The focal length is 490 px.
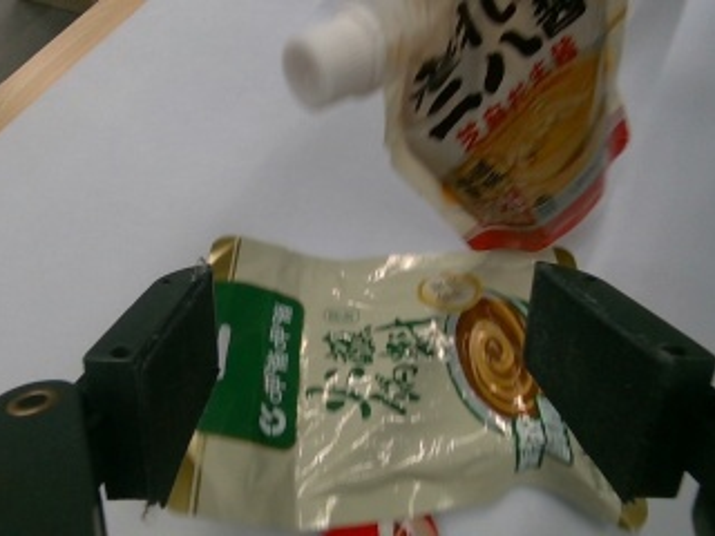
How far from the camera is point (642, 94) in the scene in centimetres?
29.4

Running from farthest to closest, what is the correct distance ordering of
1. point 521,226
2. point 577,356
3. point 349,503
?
point 521,226 > point 349,503 > point 577,356

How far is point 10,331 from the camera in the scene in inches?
9.93

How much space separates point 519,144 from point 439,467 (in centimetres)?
11.9

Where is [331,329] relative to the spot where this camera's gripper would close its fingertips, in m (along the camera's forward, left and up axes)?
(0.114, 0.014, -0.022)

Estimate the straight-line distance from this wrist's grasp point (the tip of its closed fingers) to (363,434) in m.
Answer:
0.101

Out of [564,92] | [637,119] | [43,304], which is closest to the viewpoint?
[564,92]

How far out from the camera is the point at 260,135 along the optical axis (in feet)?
1.016

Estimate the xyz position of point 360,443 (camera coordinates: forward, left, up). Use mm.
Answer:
(192, -1, -69)

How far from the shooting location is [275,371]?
0.682 ft

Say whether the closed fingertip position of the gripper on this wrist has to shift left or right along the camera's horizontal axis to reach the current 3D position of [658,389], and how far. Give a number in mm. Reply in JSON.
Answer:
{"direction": "right", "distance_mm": 40}

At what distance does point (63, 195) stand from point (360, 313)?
0.216 meters

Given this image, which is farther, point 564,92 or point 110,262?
point 110,262

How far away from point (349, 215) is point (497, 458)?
14.5cm

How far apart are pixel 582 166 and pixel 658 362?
5.21 inches

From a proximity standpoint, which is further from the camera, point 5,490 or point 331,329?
point 331,329

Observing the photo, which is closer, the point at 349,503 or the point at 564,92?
the point at 564,92

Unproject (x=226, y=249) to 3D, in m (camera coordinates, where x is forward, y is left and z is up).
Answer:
(0.231, 0.064, 0.009)

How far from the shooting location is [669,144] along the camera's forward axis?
27.3cm

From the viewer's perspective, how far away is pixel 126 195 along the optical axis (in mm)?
295

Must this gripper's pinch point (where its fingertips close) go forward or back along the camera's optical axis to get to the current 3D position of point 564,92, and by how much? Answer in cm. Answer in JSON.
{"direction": "forward", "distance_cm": 4.4}

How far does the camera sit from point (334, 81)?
0.333 feet

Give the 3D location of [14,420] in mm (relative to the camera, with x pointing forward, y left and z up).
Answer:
(58, 44, -20)

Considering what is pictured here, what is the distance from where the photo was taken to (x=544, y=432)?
7.13 inches

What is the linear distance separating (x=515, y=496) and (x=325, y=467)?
0.075 m

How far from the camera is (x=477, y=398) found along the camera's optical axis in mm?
191

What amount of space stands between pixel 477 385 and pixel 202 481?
0.109 m
